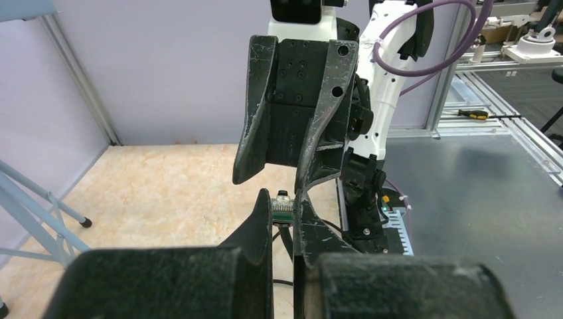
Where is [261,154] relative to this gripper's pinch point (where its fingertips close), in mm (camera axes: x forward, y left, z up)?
(58, 18, 23)

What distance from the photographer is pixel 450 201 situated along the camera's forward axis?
64.3cm

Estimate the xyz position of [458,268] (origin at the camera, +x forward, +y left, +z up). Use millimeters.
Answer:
(33, -20, -12)

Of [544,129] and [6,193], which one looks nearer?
[6,193]

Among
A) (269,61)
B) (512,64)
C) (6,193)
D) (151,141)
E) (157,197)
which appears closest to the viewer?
(269,61)

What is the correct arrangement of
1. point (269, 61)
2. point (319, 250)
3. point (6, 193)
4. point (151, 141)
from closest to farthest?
point (319, 250) < point (269, 61) < point (6, 193) < point (151, 141)

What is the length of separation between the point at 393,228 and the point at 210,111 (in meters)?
0.619

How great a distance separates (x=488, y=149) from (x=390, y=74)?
47.1 cm

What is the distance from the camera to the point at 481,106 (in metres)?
0.942

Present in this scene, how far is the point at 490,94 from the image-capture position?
100.3cm

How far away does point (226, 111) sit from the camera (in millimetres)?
893

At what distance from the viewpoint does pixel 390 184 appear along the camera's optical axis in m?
0.688

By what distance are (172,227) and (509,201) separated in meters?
0.756

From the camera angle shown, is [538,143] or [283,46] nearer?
[283,46]

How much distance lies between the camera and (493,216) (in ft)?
1.987

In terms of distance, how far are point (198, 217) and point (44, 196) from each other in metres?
0.290

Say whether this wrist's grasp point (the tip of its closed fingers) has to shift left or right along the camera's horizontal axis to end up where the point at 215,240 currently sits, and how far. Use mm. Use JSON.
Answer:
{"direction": "left", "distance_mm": 151}

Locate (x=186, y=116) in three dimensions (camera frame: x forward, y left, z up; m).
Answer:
(0.909, 0.317, 0.136)

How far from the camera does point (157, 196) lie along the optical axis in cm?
72.7

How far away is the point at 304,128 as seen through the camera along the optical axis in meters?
0.229

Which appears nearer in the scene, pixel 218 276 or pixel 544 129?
pixel 218 276

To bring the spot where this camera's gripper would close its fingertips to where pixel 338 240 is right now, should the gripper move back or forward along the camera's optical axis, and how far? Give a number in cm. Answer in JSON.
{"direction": "back", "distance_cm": 6.6}

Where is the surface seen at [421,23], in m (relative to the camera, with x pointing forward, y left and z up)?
(0.444, -0.212, 0.212)

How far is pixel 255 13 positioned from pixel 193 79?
0.260 metres

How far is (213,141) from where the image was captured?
96.7cm

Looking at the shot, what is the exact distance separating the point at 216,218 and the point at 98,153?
1.715ft

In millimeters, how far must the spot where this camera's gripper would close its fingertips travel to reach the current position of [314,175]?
55
